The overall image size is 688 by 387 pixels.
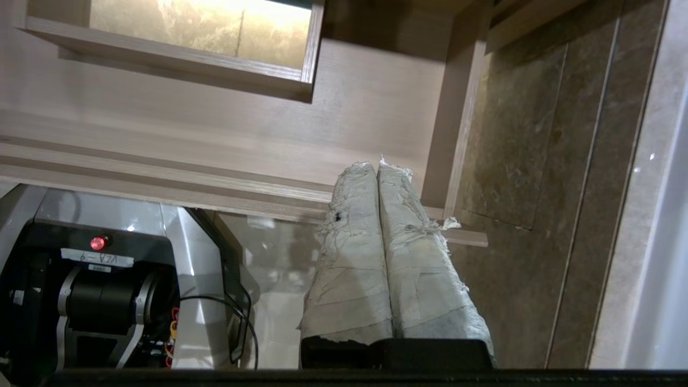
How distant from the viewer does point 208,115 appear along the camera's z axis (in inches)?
24.95

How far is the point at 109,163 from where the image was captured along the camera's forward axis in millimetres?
516

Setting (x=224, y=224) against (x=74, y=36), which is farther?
(x=224, y=224)

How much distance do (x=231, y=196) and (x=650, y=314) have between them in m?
0.540

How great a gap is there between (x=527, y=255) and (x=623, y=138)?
21.9 centimetres

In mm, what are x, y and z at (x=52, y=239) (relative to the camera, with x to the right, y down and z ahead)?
(-548, 84, 640)

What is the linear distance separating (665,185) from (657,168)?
0.021 m

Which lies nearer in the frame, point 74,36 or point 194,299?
point 74,36

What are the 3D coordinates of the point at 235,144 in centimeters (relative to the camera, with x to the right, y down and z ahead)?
(-20.7, -9.4, 64.7)

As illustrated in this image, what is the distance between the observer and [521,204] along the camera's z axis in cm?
58.4

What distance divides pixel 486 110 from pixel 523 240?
0.311 meters

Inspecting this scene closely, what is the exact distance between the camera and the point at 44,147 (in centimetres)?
57.4

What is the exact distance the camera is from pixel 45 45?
1.908 ft

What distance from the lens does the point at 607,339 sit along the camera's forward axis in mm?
406

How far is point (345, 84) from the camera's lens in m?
0.662

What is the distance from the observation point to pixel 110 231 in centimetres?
64.6

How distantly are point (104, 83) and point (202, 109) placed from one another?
0.170 meters

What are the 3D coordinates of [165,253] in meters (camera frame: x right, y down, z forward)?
(-0.349, 0.114, 0.667)

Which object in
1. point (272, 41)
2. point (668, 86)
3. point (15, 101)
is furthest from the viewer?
point (272, 41)

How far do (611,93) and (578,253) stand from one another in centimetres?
21.2

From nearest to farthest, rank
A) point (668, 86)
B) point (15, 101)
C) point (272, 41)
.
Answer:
point (668, 86)
point (15, 101)
point (272, 41)

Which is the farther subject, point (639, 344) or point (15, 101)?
point (15, 101)

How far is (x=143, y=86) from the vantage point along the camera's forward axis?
61.2 cm
